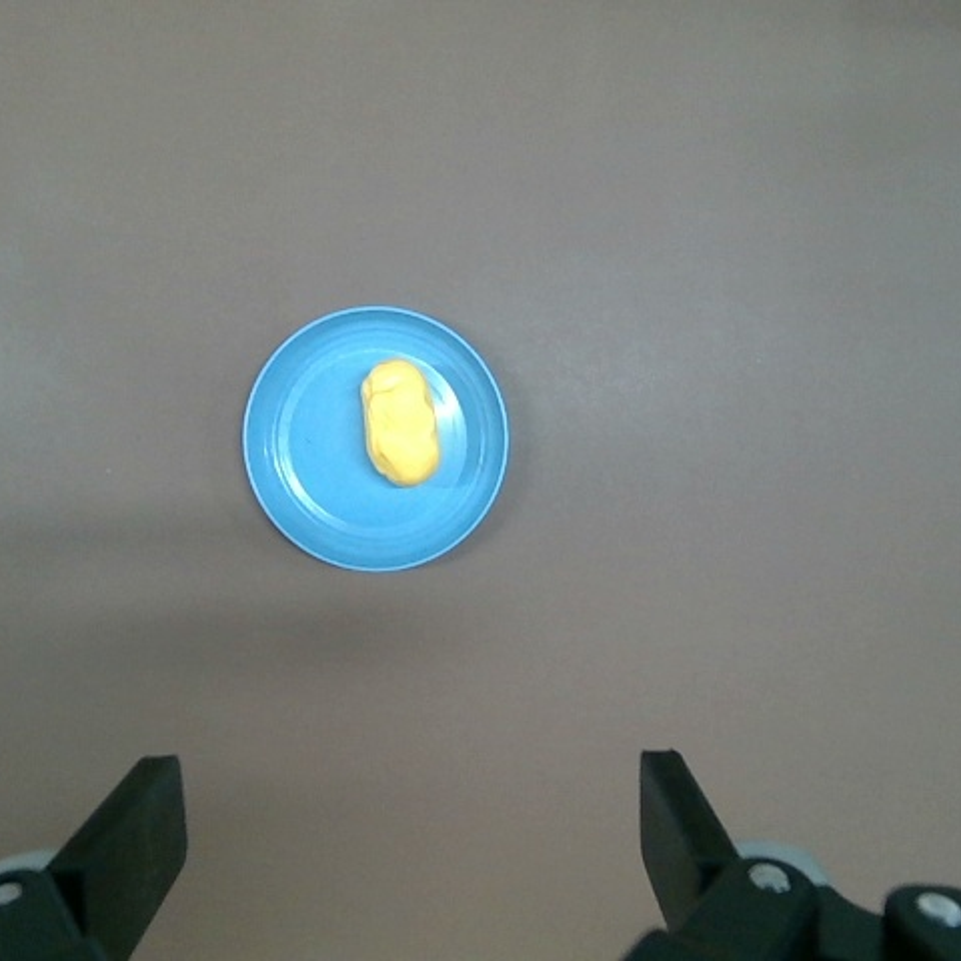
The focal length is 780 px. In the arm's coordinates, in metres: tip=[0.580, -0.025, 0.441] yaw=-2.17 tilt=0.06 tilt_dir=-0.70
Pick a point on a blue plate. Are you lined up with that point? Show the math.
Blue plate: pixel (319, 485)
Where the gripper would land: (440, 530)
Offset right in the image ≈ -0.092 m
Offset up in the image ≈ 0.036 m
Image right, in the arm's axes = (cos(yaw), sin(yaw)) = (cos(-2.17), sin(-2.17)) = (-0.564, -0.826)
Image up, in the arm's axes = (-sin(yaw), cos(yaw)) = (0.826, -0.564)
Move = offset right × image right + offset up × image up = -0.092 × (-0.564, -0.826) + 0.036 × (0.826, -0.564) = (0.082, 0.056) m
Target = tip + move = (0.580, -0.025) + (0.082, 0.056) = (0.662, 0.031) m
Distance to move = √(0.082² + 0.056²) = 0.099 m
Lined up (within 0.02 m)? 0.099 ≥ 0.02, so no
